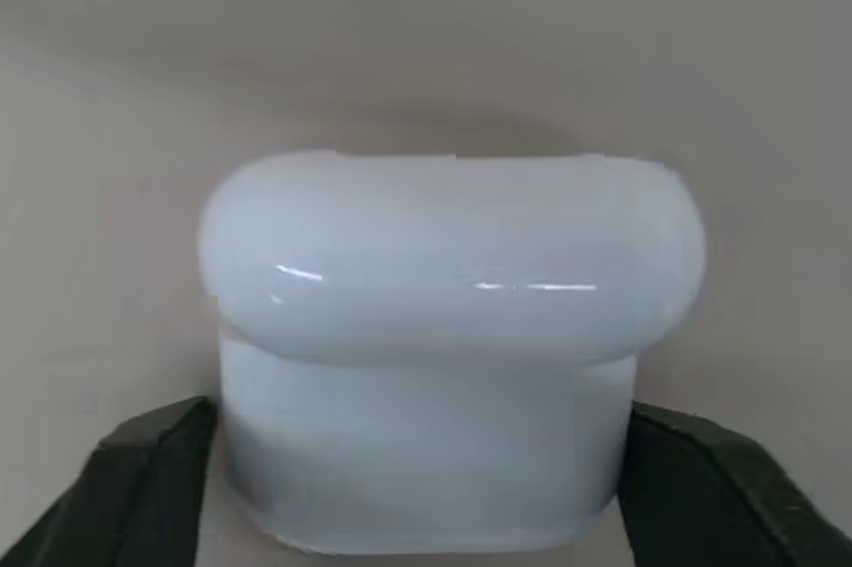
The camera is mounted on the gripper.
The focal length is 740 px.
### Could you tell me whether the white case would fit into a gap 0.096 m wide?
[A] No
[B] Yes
B

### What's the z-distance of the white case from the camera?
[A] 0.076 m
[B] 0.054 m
A

